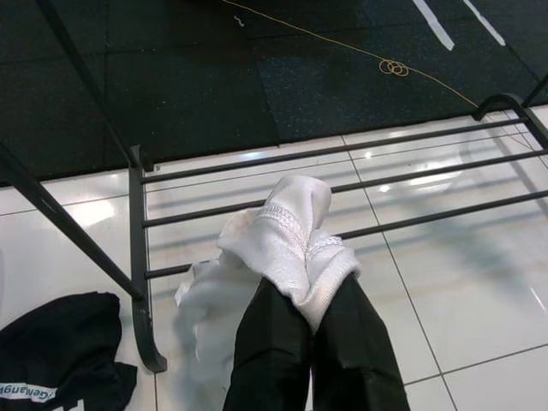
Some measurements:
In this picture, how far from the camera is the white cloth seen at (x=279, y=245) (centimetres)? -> 9 cm
